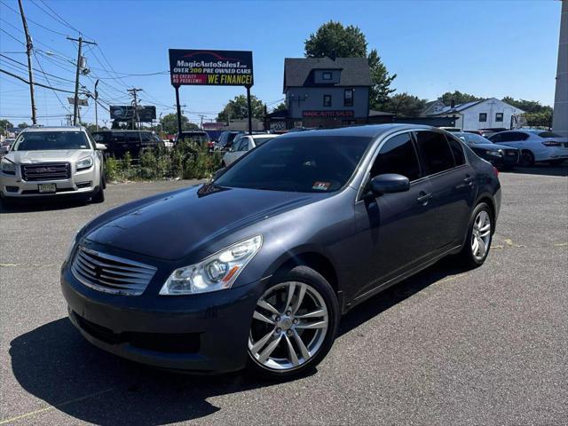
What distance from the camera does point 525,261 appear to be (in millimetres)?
5398

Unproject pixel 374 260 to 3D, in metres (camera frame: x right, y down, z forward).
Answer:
(0.72, 0.38, 3.51)

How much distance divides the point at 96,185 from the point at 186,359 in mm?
8189

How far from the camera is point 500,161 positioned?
1767cm

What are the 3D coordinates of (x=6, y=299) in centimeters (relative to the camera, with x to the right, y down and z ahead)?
(-273, 85, 434)

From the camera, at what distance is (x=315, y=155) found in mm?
3971

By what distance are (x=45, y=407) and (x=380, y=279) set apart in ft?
8.25

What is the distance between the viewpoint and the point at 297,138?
4.40m

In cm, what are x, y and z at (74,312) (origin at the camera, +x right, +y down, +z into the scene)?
(-143, 68, 302)

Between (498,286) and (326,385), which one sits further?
(498,286)

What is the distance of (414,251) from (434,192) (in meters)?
0.64

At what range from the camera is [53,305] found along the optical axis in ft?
13.7

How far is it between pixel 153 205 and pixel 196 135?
23.2 m

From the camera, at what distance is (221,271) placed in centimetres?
261

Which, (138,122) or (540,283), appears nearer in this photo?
(540,283)

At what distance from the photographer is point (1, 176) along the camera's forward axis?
9.09 meters

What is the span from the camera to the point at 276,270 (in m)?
2.75

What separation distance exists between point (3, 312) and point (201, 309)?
8.57 ft

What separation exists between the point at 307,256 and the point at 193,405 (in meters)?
1.17

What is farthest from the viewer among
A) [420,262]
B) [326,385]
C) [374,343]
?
[420,262]

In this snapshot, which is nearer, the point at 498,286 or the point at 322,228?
the point at 322,228

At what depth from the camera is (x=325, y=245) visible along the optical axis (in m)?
3.05

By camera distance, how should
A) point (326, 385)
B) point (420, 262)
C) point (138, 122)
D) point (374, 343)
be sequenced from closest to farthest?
point (326, 385)
point (374, 343)
point (420, 262)
point (138, 122)
